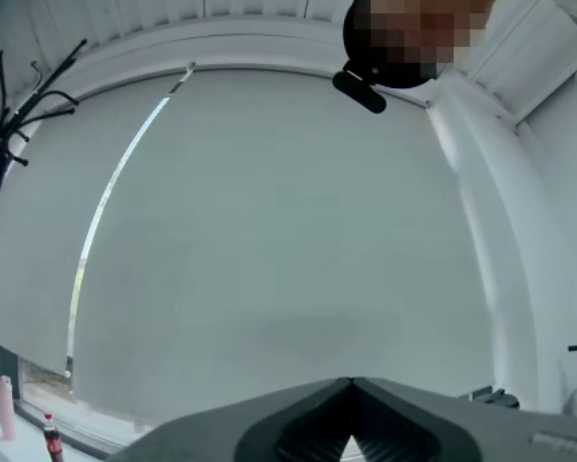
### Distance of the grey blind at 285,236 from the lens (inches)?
27.9 inches

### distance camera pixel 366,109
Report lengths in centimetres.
113.9 centimetres

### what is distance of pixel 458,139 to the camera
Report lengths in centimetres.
94.2 centimetres

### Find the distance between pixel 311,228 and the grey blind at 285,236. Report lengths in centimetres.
9.5 centimetres

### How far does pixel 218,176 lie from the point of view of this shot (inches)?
32.6 inches

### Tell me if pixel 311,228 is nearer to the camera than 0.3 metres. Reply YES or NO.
NO

